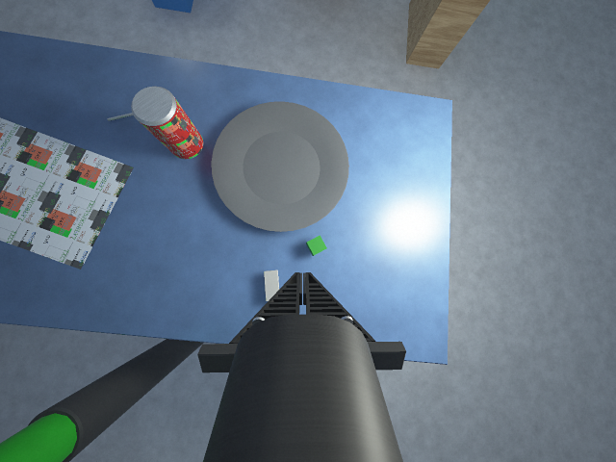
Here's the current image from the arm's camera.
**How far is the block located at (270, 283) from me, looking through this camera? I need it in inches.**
17.0

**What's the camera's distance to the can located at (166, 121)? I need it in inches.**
14.2

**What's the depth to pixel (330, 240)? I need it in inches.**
18.5

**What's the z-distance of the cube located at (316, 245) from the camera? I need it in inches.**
17.2

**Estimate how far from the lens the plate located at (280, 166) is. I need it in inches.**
18.9

